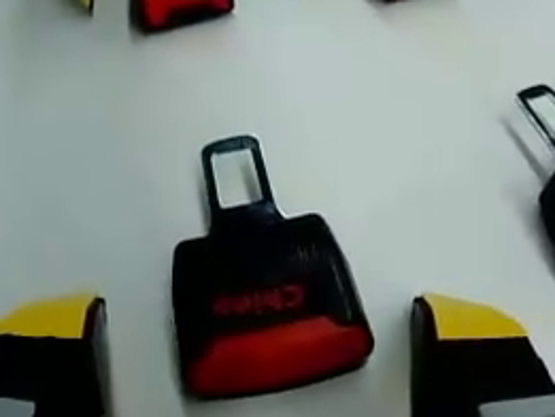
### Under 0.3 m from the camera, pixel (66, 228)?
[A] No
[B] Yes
[B]

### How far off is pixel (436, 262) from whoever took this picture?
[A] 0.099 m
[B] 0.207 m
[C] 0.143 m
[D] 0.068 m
[C]

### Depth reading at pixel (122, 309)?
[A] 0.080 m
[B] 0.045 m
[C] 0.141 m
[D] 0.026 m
[C]

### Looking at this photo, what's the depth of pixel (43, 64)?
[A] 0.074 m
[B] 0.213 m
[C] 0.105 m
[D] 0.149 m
[B]

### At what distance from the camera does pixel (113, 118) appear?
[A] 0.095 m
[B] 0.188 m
[B]

